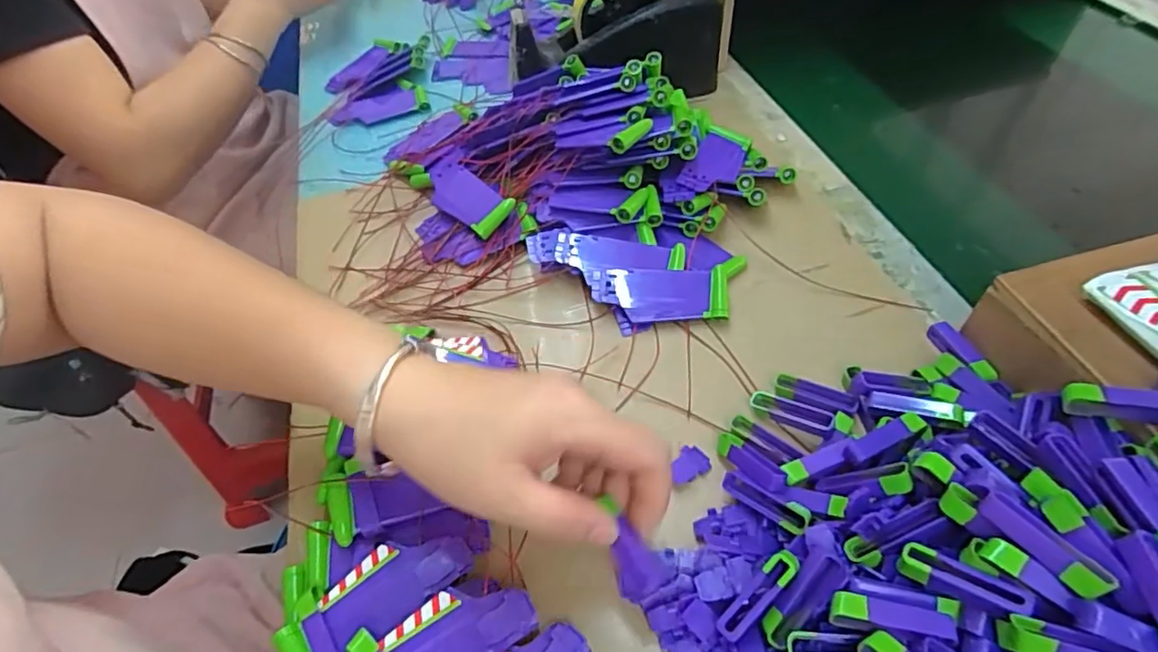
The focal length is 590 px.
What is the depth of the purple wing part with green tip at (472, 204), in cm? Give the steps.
Endpoints: (430, 171), (504, 221)
Real size ≈ 7.1 cm
Size in the image = √((504 - 430)² + (221 - 171)²) = 89 px
Depth = focal length · real size / size in the image = 590 · 7.1 / 89 = 47.1 cm
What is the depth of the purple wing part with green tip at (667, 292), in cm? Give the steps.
Endpoints: (607, 297), (728, 297)
Real size ≈ 8.2 cm
Size in the image = 728 - 607 = 121 px
Depth = focal length · real size / size in the image = 590 · 8.2 / 121 = 40.0 cm
